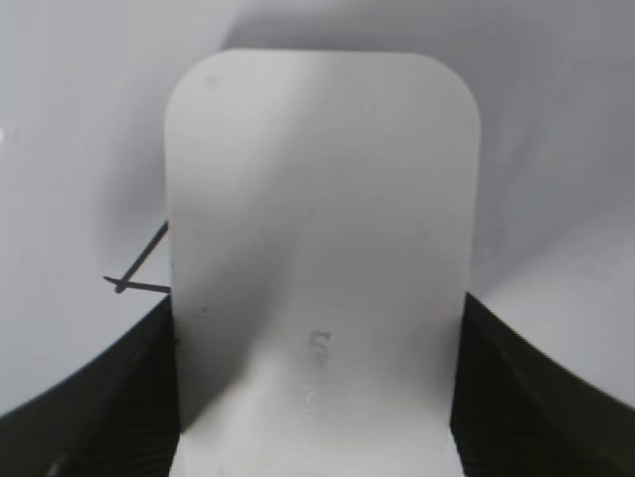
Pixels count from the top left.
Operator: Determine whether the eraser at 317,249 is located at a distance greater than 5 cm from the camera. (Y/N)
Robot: Y.
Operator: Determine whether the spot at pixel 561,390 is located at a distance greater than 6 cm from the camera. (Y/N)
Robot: Y.
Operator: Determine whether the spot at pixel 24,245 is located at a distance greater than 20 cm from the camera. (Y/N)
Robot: N.
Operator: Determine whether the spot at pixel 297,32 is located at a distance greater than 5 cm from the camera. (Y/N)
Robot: Y.
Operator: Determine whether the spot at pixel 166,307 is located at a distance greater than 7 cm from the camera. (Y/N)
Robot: Y.
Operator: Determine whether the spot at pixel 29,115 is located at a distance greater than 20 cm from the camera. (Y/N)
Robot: N.
